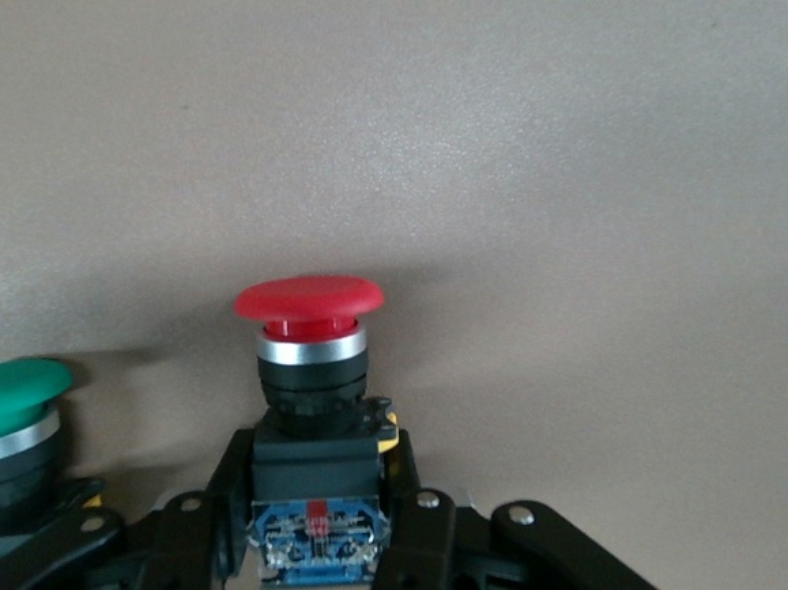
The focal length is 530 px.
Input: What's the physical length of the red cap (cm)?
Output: 3.6
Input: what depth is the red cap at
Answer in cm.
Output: 13.0
